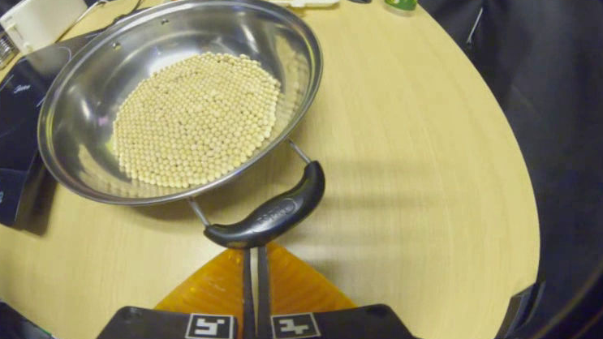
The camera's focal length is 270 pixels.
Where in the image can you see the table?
<418, 129>
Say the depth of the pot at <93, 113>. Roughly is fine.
0.22 metres.
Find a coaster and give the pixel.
I can't answer that: there isn't a coaster in the photo.
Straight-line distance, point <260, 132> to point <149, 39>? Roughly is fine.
It's about 0.22 metres.
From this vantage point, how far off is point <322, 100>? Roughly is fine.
Its depth is about 0.27 metres.
